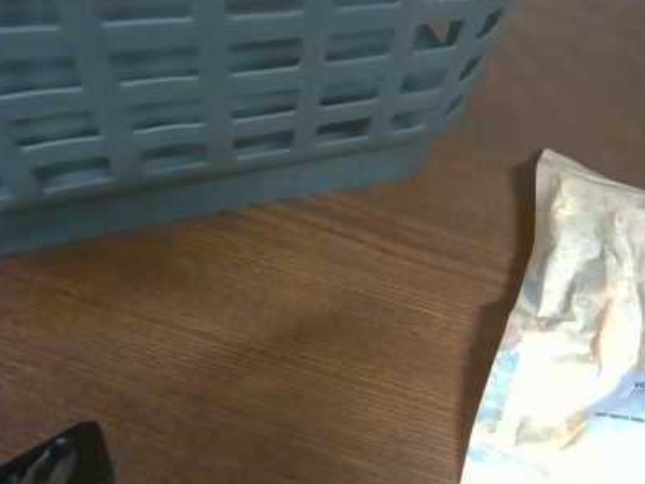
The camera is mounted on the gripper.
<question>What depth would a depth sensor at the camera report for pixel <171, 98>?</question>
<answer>199 millimeters</answer>
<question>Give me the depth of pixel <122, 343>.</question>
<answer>229 millimeters</answer>
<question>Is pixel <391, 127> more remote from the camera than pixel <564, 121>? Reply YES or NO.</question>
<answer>NO</answer>
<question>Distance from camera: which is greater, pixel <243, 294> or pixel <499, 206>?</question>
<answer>pixel <499, 206></answer>
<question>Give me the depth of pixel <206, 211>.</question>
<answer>273 millimeters</answer>
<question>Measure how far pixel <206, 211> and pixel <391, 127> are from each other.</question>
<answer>101 millimeters</answer>
